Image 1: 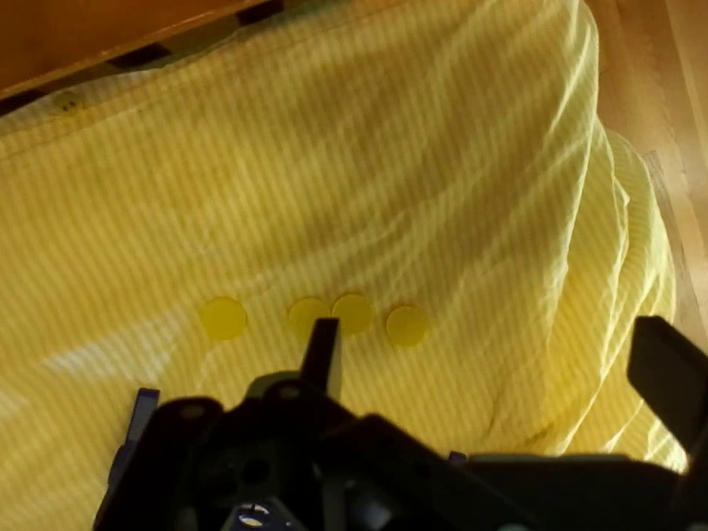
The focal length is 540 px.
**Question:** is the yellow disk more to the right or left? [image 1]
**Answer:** left

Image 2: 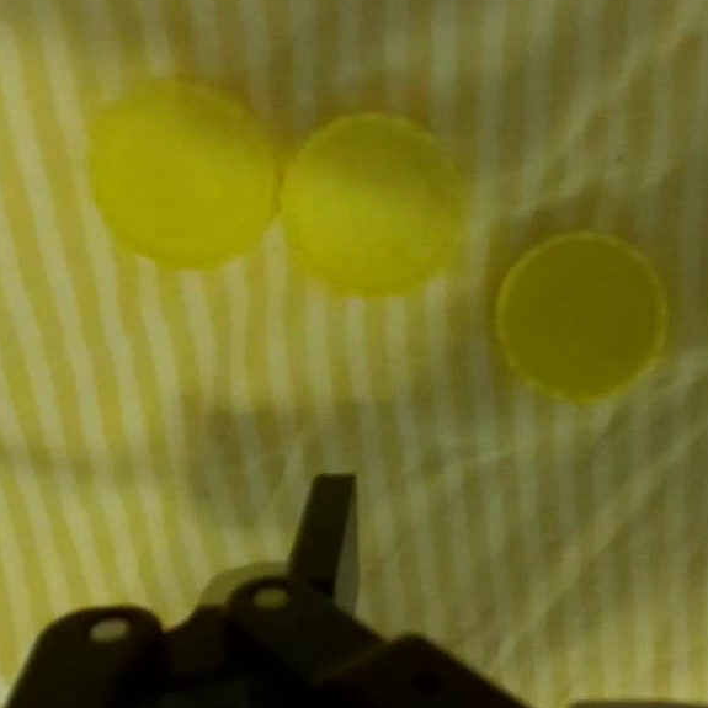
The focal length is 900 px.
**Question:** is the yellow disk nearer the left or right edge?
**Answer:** right

